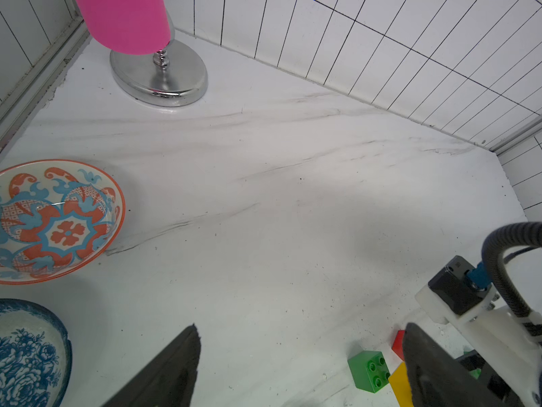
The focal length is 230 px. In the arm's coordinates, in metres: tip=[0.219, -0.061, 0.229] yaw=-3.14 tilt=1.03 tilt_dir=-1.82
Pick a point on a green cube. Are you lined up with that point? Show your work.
Green cube: at (372, 375)
Spot straight below the gripper: (222, 339)
Offset right in the picture ~ 0.024 m
Offset up in the picture ~ -0.013 m
Picture right, in the arm's axes = (cos(yaw), sin(yaw)) = (cos(-3.14), sin(-3.14)) = (-1.000, -0.002)
Picture up, in the arm's axes = (-sin(yaw), cos(yaw)) = (0.002, -1.000)
Move = offset right * picture right + offset up * picture up = 0.024 * (-1.000, -0.002) + (-0.013) * (0.002, -1.000) = (-0.024, 0.013) m
New position = tip + move = (0.219, -0.061) + (-0.024, 0.013) = (0.195, -0.048) m
Distance to move = sqrt((-0.024)**2 + 0.013**2) = 0.027 m
Lined up (within 0.02 m)? 0.027 >= 0.02, so no
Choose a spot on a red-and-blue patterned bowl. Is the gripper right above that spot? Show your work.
Red-and-blue patterned bowl: at (40, 218)
Spot straight below the gripper: (222, 339)
Offset right in the picture ~ -0.208 m
Offset up in the picture ~ 0.106 m
Picture right, in the arm's axes = (cos(yaw), sin(yaw)) = (cos(-3.14), sin(-3.14)) = (-1.000, -0.002)
Picture up, in the arm's axes = (-sin(yaw), cos(yaw)) = (0.002, -1.000)
Move = offset right * picture right + offset up * picture up = -0.208 * (-1.000, -0.002) + 0.106 * (0.002, -1.000) = (0.208, -0.106) m
New position = tip + move = (0.219, -0.061) + (0.208, -0.106) = (0.427, -0.167) m
Distance to move = sqrt(0.208**2 + (-0.106)**2) = 0.233 m
Lined up (within 0.02 m)? 0.233 >= 0.02, so no
